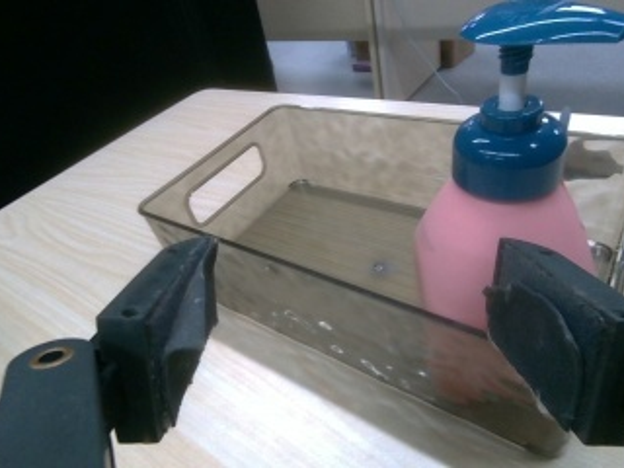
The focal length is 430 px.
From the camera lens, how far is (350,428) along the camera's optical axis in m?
0.215

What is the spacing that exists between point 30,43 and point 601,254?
1.130 m

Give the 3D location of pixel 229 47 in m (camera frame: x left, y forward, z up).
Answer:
(0.268, 1.371, 0.604)

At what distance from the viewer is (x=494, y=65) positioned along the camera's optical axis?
1951mm

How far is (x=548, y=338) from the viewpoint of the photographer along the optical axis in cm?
7.7

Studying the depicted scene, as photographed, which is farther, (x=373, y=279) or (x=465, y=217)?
(x=373, y=279)

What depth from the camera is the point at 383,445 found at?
20.5 centimetres

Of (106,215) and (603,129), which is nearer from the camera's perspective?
(603,129)

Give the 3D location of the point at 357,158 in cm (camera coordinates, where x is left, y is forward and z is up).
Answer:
(-3.7, 34.4, 6.1)

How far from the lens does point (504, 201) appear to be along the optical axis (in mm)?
146

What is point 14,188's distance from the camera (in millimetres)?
961

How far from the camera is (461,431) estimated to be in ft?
0.664

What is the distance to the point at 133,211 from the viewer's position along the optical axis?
1.395ft

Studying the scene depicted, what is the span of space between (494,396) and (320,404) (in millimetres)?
91

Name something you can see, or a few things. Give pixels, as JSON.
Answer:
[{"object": "bin", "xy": [223, 170]}, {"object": "bottle", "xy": [500, 234]}]

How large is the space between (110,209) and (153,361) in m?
0.418

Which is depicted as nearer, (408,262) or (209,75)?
(408,262)

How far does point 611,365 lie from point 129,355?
0.076 m
